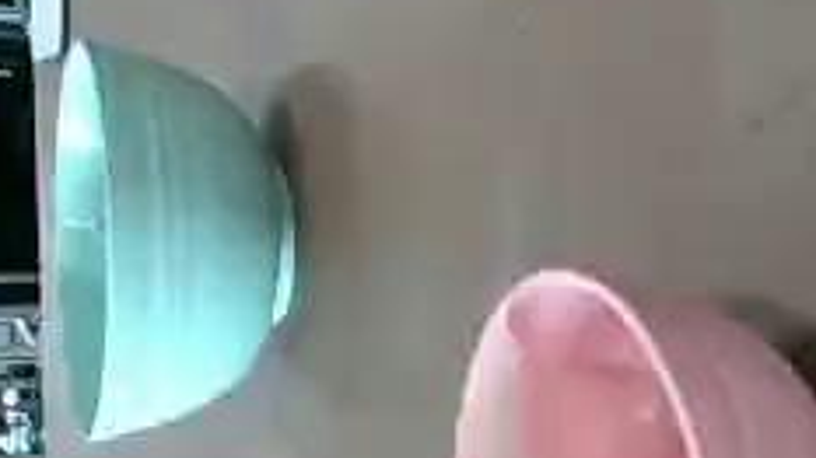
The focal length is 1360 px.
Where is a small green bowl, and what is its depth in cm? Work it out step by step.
Position in the image: (176, 242)
Edges: (173, 68), (173, 417)
Apparent size = 417 - 68 = 349 px
Actual size ≈ 16.5 cm
Depth = focal length × actual size / apparent size = 1360 × 16.5 / 349 = 64.3 cm
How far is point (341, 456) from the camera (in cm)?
61.6
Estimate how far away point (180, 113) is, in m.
0.620
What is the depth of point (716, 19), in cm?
33.2
